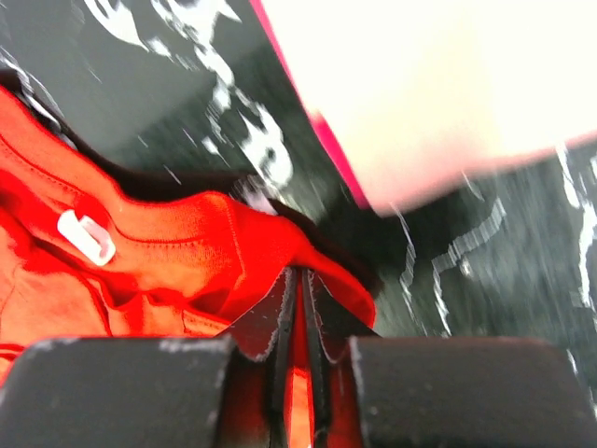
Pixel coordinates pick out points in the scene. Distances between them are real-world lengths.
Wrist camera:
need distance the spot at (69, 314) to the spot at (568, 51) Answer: About 0.203 m
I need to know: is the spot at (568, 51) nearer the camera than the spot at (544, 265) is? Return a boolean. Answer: True
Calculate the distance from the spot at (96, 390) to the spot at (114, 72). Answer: About 0.140 m
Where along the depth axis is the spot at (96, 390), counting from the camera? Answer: About 0.031 m
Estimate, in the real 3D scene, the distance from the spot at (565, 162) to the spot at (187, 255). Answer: About 0.135 m
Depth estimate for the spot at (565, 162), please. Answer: About 0.113 m
